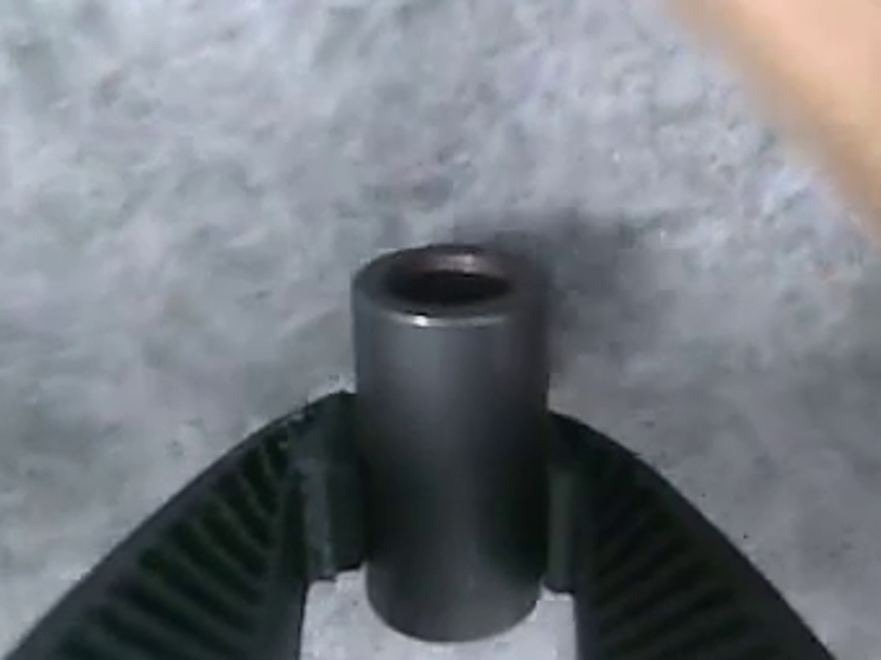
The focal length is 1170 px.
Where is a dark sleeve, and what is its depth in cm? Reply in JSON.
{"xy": [452, 363], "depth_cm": 10.3}
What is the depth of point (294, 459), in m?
0.114
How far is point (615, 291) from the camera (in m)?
0.128
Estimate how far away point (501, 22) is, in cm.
11.7
